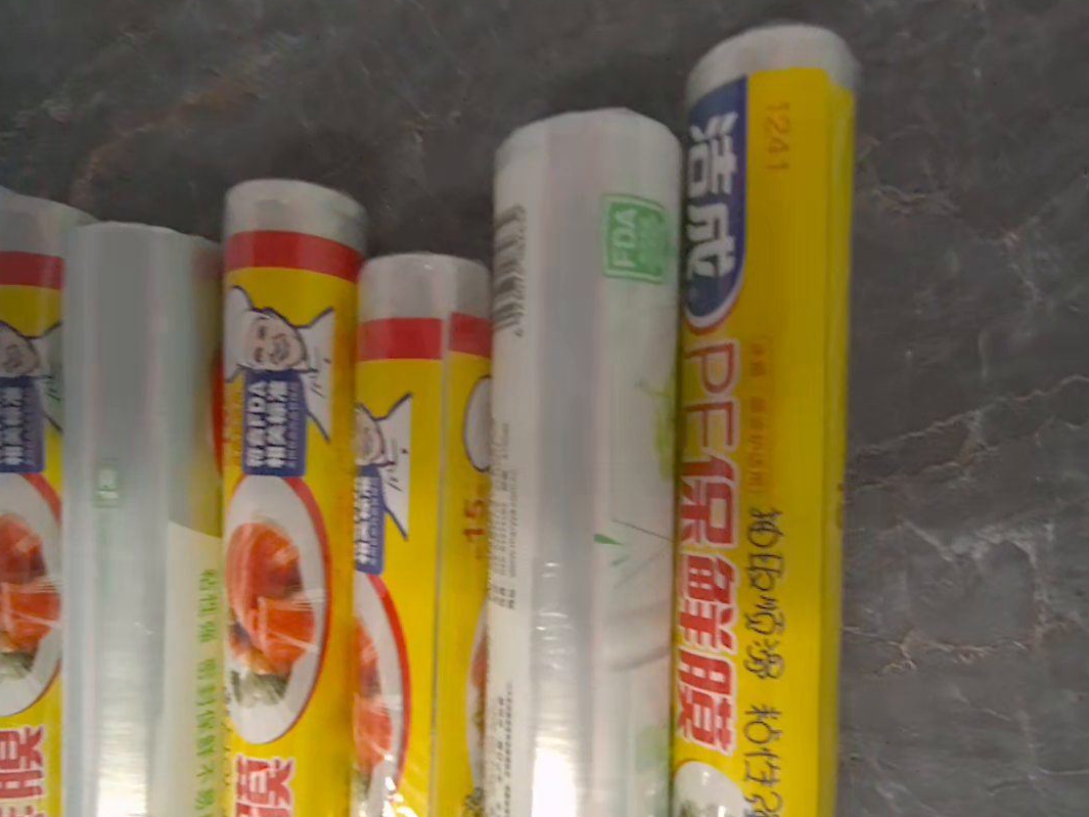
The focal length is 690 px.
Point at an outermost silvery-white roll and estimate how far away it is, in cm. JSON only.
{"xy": [585, 184], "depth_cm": 16.2}
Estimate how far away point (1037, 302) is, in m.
0.18
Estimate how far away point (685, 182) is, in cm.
17.9
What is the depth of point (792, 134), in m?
0.16
